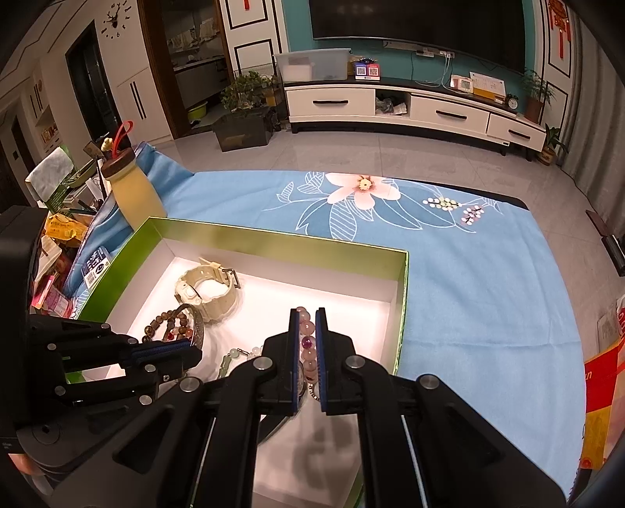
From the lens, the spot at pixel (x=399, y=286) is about seventeen centimetres away.
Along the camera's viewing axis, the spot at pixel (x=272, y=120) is one hundred fifty-six centimetres out.
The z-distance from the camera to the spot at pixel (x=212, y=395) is six centimetres.
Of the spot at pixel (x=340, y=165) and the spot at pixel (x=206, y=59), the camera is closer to the spot at pixel (x=340, y=165).
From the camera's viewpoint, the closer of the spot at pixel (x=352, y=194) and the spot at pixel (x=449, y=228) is the spot at pixel (x=449, y=228).
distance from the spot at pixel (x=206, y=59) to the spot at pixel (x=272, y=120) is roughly two hundred seventeen centimetres
